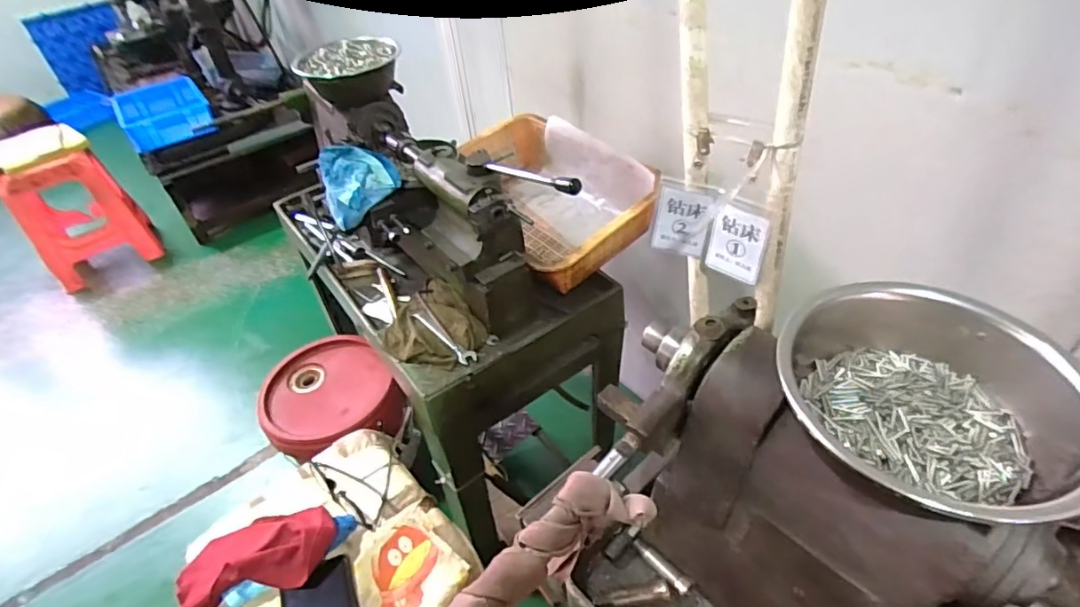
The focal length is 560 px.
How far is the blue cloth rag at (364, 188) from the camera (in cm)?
85.8
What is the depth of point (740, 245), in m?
0.61
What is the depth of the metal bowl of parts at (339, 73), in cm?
92.3
